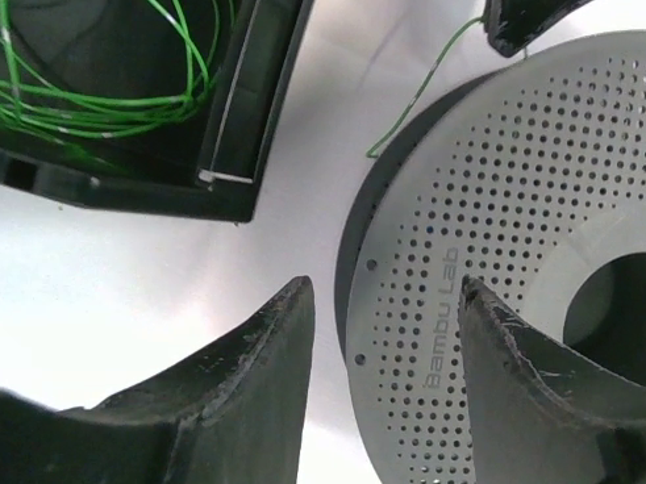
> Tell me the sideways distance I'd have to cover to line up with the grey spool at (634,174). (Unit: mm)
80 mm right
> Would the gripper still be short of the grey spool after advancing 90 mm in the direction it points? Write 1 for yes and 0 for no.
0
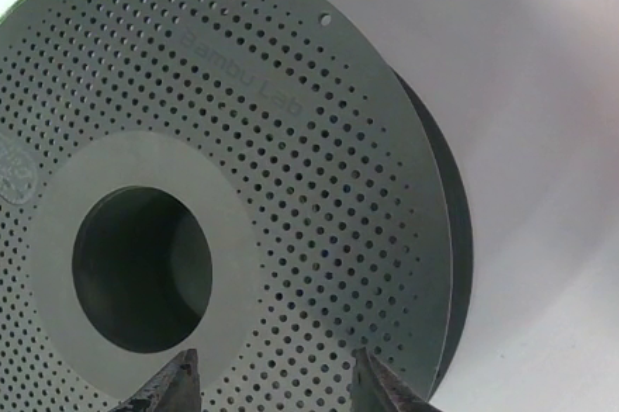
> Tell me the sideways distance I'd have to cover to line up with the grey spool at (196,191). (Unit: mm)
25 mm left
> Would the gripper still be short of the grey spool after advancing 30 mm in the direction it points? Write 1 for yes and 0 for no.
1
